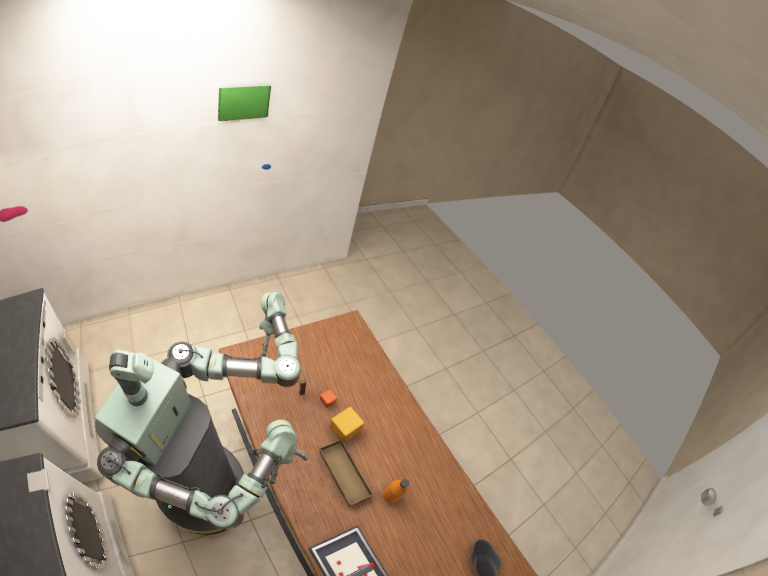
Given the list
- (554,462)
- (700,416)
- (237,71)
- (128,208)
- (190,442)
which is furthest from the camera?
(700,416)

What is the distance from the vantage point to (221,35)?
1.595 m

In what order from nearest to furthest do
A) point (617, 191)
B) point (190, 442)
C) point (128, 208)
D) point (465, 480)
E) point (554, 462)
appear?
point (190, 442) → point (465, 480) → point (128, 208) → point (554, 462) → point (617, 191)

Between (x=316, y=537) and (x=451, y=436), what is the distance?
1.515 meters

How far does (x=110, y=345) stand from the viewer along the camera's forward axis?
227.4 centimetres

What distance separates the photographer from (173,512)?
149.2 cm

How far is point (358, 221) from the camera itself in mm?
4060

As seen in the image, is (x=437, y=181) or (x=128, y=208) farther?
(x=437, y=181)

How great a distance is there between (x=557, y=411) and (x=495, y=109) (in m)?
3.450

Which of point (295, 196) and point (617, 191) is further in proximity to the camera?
point (617, 191)

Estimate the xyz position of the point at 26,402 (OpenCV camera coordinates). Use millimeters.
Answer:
(-1652, 529, 1091)

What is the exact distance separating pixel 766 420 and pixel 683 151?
4.375 metres

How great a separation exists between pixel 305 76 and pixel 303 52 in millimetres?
168

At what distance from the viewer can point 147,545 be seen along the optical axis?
1471mm

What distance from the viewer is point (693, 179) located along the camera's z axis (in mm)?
4099

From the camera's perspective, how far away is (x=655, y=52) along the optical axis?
1576 millimetres

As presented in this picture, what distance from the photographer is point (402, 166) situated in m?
4.010

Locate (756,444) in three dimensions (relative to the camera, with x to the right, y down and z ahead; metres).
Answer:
(2.540, 1.067, 1.449)

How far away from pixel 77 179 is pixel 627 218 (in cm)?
700.9

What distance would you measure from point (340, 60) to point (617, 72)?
526.8 centimetres

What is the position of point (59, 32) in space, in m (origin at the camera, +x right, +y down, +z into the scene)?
(-1.641, -1.292, 1.035)

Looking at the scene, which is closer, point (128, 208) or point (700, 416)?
point (128, 208)

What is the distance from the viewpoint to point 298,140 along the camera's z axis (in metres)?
2.393
